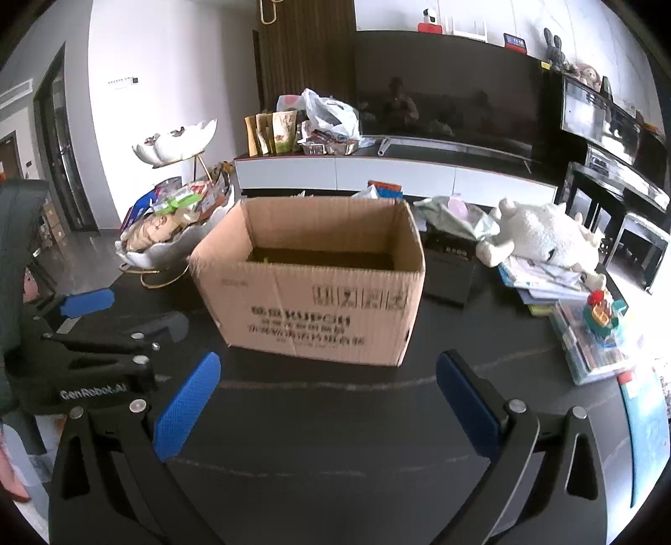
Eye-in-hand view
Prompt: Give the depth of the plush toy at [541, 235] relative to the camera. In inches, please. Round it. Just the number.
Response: 14

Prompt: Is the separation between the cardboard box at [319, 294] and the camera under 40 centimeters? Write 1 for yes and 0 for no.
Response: 1

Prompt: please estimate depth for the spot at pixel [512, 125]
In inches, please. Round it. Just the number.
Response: 42

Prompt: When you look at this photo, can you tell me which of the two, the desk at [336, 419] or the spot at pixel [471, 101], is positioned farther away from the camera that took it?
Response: spot at pixel [471, 101]

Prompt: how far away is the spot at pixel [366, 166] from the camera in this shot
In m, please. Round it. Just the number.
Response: 1.28

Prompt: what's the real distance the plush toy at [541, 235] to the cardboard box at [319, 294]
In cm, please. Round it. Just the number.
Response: 42

